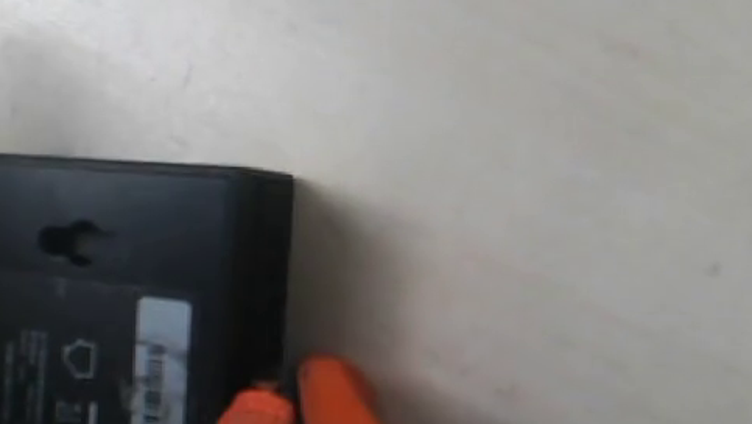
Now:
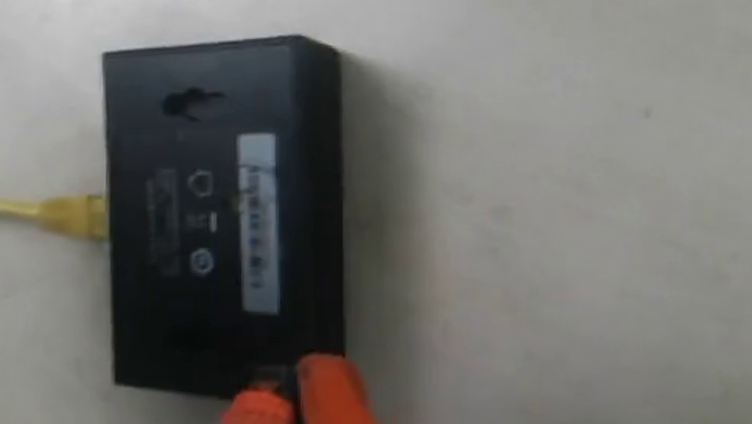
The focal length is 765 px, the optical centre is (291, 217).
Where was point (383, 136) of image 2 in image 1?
[347, 297]
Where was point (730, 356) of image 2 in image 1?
out of view
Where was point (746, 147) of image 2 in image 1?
out of view
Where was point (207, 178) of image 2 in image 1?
[90, 353]
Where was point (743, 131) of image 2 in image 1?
out of view
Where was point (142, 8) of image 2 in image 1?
[31, 85]
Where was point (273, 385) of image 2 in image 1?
on the gripper
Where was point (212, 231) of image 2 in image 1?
out of view
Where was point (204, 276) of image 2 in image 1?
out of view
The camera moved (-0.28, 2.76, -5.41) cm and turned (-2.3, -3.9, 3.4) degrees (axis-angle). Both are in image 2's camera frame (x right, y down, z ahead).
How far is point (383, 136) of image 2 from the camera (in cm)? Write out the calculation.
Same point in image 1: (347, 297)
Lens distortion: small
Corrected for the turn = (347, 297) rotated by (2.3, 3.9, -3.4) degrees = (403, 262)
Shift in y = 262 - 136 = 126 px
Pixels from centre = 262 - 217 = 45 px
Depth = (focal length * move down - pixels from centre * move ahead) / shift = (765 * 2.76 - 45 * (-5.41)) / 126 = (2111.4 - (-243.45)) / 126 = 2354.85 / 126 = 18.7 cm
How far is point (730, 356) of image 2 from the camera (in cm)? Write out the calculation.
Same point in image 1: out of view, so can't triangulate
Depth by eye: about 15.9 cm
